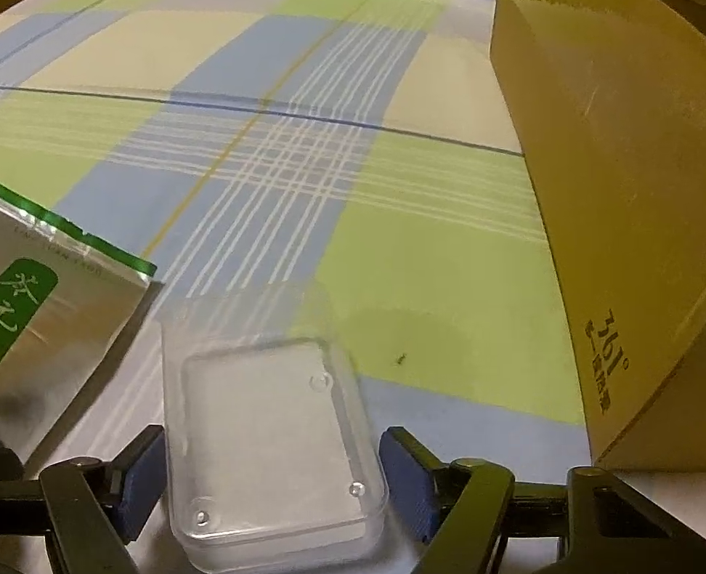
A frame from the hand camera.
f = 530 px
Q1. Say the depth of point (193, 246). Measure in centimetres. No need to be exact. Return JSON.
A1. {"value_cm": 23}

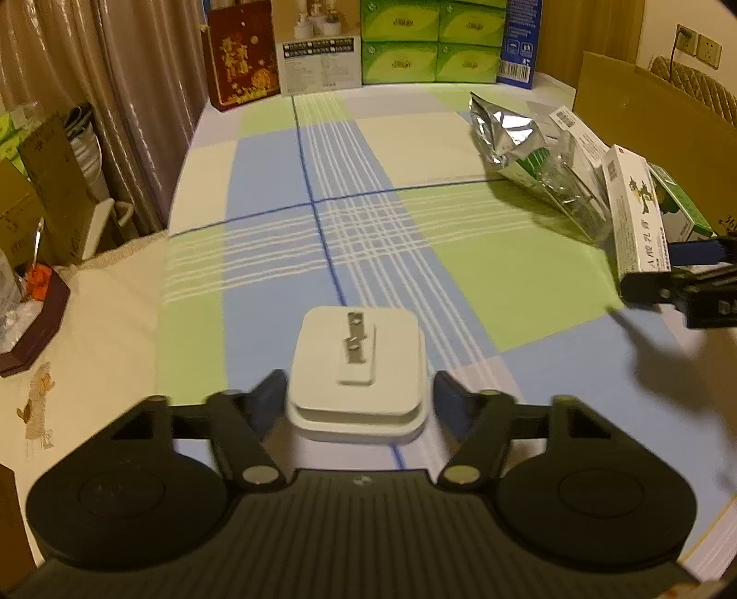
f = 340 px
Q2. Say the depth of point (378, 248). Measure in centimetres. No need to be exact. Return JSON.
A2. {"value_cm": 24}

